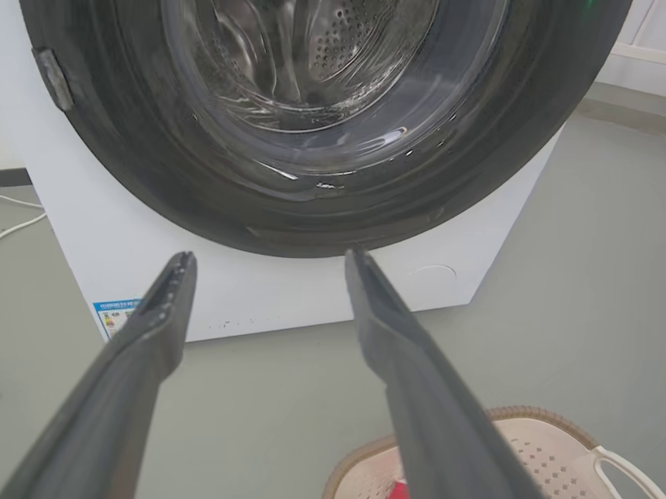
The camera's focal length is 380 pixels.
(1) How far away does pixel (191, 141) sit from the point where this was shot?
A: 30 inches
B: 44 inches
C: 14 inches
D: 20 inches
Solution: C: 14 inches
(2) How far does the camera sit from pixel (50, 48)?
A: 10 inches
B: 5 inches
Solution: A: 10 inches
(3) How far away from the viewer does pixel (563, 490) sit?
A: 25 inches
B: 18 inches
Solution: B: 18 inches
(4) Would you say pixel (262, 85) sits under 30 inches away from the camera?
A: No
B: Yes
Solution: B: Yes
